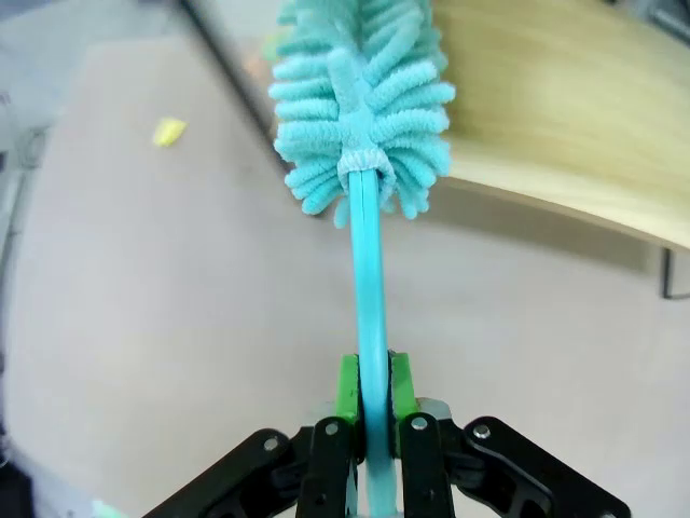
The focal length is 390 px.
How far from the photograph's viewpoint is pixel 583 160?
7.97 inches

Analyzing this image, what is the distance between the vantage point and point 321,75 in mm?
131

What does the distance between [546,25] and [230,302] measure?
0.362 metres

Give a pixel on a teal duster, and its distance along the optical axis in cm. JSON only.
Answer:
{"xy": [360, 97], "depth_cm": 12.8}

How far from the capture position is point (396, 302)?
1.181 ft

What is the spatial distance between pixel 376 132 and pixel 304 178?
3.1 centimetres

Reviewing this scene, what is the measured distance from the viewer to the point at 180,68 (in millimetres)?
404

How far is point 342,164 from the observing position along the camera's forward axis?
0.130m

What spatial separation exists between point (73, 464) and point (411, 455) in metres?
0.489

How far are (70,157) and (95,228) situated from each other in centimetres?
11.6

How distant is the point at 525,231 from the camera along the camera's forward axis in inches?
14.24

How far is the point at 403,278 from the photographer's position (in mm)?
362

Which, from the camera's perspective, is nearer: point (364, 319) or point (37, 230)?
point (364, 319)

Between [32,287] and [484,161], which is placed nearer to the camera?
[484,161]

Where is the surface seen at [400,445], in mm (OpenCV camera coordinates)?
(14, 47, 95)

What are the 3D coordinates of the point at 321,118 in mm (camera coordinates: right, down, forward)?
(-9, -52, 132)

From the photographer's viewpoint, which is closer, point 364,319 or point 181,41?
point 364,319

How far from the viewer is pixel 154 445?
354mm
